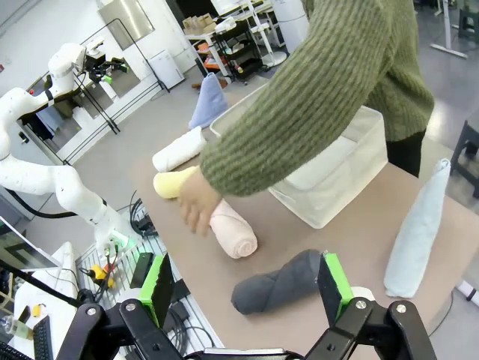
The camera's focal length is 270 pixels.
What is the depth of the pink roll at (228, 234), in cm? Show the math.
Actual size ≈ 8.1 cm
Endpoints: (219, 244), (244, 219)
Apparent size = √((244 - 219)² + (244 - 219)²) = 35 px
Depth = focal length × actual size / apparent size = 270 × 8.1 / 35 = 62.5 cm
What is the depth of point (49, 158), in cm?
357.5
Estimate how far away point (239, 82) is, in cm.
329.4
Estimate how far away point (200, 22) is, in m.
2.901
